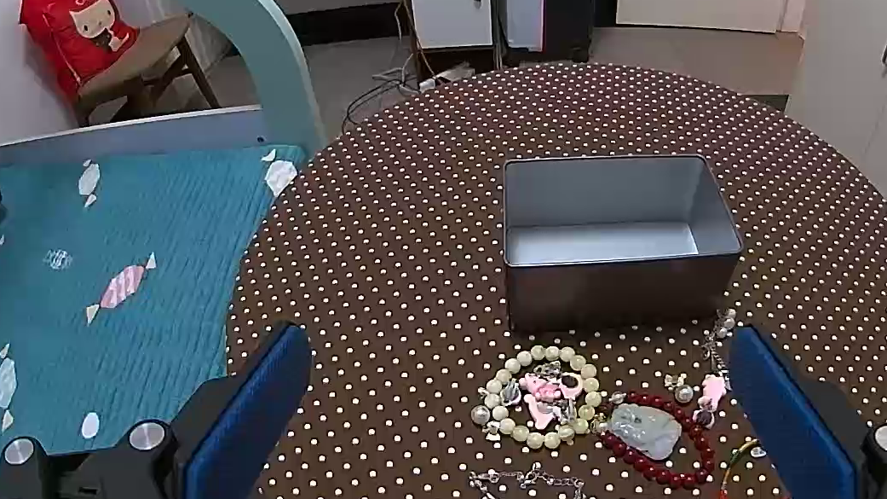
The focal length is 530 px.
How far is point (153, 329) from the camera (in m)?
0.604
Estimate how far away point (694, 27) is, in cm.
228.5
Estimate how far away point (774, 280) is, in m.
0.345
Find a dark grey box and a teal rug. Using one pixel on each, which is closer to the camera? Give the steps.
Dark grey box: pixel (635, 236), depth ≈ 37.7 cm
Teal rug: pixel (85, 322), depth ≈ 59.6 cm
Compare the depths: 37.7 < 59.6
Closer: dark grey box
